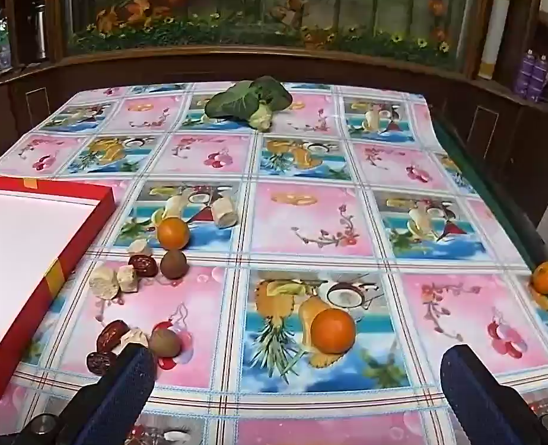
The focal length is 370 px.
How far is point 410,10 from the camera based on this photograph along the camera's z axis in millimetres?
1243

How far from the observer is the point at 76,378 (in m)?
0.227

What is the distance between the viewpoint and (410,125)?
25.05 inches

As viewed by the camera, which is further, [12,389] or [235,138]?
[235,138]

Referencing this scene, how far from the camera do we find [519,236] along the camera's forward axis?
1.304ft

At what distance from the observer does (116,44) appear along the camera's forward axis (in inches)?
51.32

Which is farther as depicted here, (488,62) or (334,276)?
(488,62)

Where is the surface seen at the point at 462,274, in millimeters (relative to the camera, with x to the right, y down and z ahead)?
(194, 52, 337)

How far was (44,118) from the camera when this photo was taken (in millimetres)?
1379

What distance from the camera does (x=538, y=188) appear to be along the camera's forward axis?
1405 mm

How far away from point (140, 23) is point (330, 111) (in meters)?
1.095

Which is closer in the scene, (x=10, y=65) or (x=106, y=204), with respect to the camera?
(x=106, y=204)

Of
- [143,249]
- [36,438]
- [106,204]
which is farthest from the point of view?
[106,204]

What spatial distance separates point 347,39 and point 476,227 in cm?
116.6

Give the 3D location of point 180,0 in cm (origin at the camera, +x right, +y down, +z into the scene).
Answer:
(-38.1, -88.5, 122.7)

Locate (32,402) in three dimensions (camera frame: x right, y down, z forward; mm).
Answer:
(-182, 129, 203)

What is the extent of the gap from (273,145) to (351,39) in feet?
3.363

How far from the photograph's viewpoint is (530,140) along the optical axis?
126.3 centimetres

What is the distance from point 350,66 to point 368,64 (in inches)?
2.78

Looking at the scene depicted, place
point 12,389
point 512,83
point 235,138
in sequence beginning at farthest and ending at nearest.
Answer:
point 512,83, point 235,138, point 12,389

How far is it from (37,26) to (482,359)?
6.300 feet

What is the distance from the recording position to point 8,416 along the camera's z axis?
0.617ft

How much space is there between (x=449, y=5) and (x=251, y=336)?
5.061 feet
